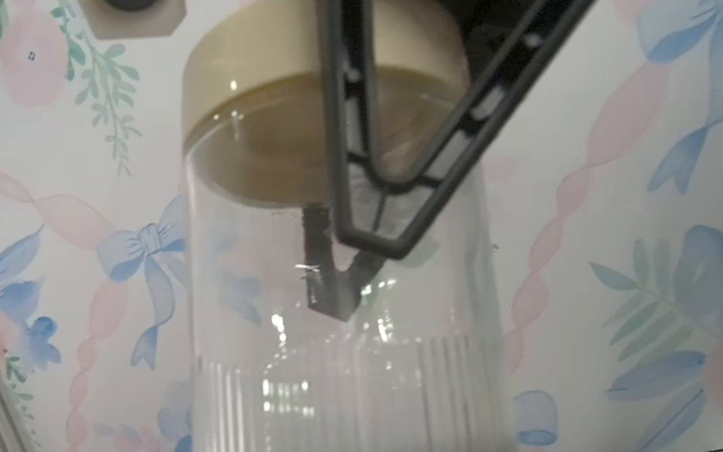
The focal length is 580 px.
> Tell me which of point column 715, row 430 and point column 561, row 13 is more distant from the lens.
point column 715, row 430
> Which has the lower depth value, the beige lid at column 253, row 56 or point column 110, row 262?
the beige lid at column 253, row 56
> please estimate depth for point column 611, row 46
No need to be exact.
approximately 571 millimetres
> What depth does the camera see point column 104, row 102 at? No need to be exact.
approximately 594 millimetres
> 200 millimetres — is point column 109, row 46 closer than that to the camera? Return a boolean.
false
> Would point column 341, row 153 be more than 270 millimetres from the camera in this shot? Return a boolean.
false
